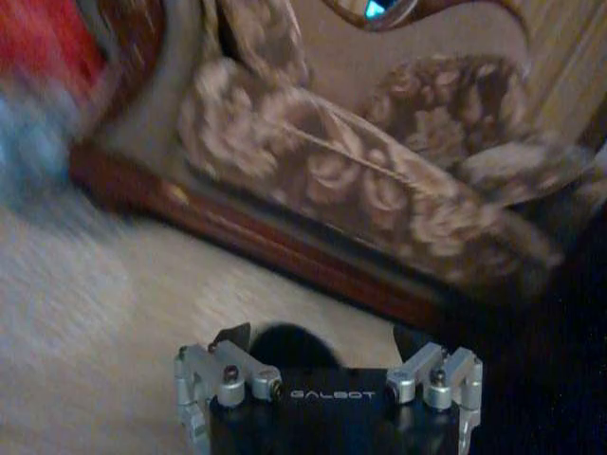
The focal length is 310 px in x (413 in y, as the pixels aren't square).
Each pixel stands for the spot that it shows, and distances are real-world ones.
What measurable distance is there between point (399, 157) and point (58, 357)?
2.953 feet

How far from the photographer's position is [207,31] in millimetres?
812

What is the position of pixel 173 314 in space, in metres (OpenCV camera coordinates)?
(-0.351, 0.165, 0.796)

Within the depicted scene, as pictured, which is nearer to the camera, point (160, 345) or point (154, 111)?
point (160, 345)

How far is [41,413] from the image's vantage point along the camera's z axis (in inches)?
21.41

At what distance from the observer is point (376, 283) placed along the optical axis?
1.074 metres

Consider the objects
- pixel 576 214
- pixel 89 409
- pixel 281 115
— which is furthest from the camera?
pixel 576 214

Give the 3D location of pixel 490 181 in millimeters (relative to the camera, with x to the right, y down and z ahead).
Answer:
(741, -147, 1252)

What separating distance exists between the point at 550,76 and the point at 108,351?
304.5cm

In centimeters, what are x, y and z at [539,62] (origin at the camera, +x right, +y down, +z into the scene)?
(172.2, -93.8, 229.6)

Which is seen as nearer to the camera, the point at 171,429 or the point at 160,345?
the point at 171,429

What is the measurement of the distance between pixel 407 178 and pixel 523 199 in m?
0.617

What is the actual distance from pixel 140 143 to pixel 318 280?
24.15 inches

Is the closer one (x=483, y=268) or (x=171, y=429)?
(x=171, y=429)

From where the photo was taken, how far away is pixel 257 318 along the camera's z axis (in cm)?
91.7

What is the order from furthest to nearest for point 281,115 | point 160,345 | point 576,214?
point 576,214 → point 281,115 → point 160,345

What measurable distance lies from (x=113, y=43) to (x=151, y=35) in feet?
0.314

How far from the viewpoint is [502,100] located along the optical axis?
1.514m

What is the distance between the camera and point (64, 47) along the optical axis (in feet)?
2.700

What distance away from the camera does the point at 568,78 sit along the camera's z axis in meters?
2.366

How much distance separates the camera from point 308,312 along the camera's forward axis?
1042 millimetres

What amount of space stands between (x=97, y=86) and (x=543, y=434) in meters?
1.243

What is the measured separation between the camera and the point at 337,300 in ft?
3.759
